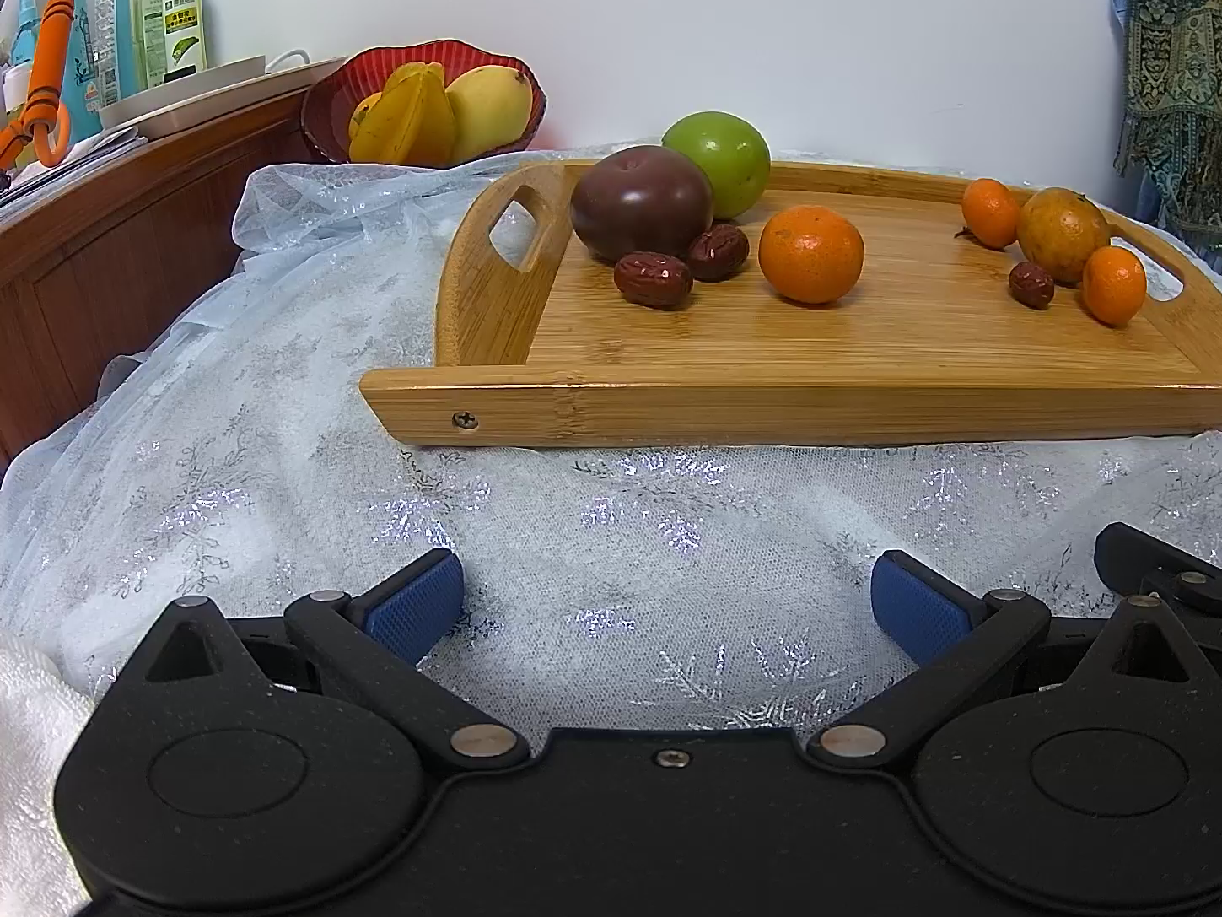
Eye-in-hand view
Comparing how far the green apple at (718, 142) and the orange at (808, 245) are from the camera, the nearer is the orange.
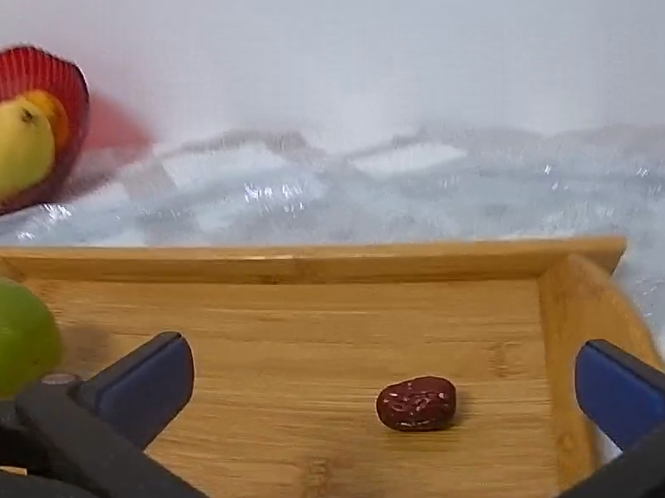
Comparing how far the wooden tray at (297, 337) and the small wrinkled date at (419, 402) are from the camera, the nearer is the small wrinkled date.
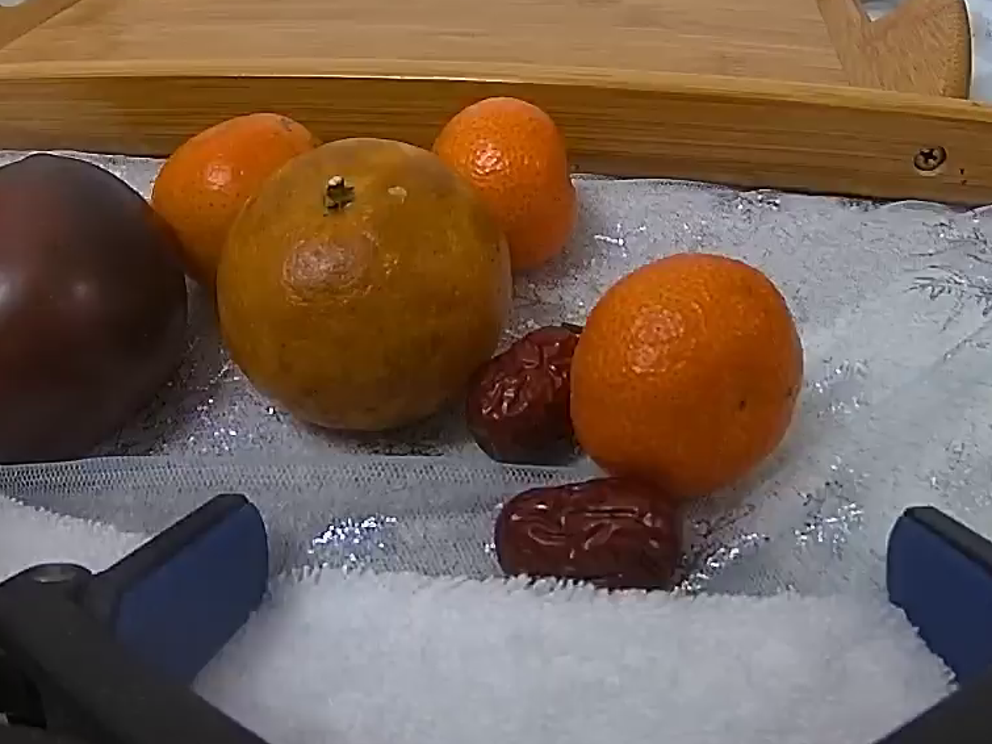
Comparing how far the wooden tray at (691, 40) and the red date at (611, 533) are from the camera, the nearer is the red date.
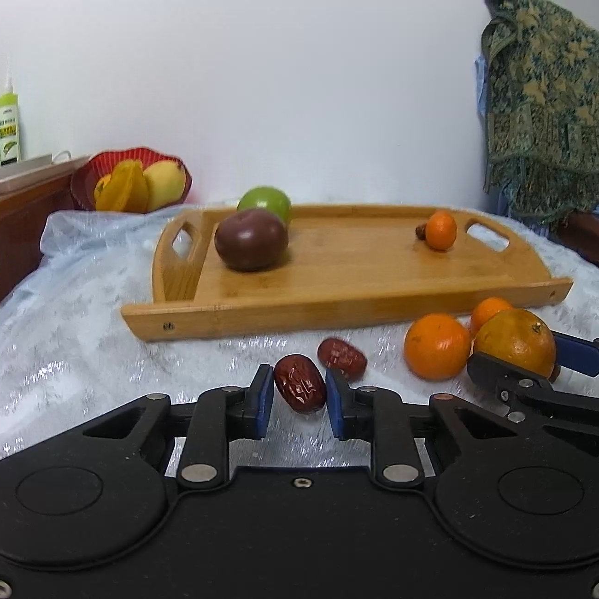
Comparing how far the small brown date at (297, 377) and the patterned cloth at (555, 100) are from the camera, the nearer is the small brown date.
